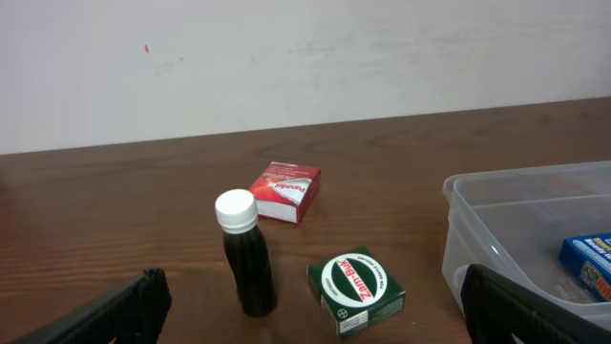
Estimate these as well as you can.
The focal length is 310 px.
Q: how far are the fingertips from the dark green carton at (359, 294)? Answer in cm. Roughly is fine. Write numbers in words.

seventeen centimetres

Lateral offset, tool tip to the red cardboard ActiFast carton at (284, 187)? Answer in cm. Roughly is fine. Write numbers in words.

left by three centimetres

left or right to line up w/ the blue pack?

right

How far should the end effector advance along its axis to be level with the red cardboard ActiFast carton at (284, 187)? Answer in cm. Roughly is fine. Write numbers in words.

twenty-six centimetres

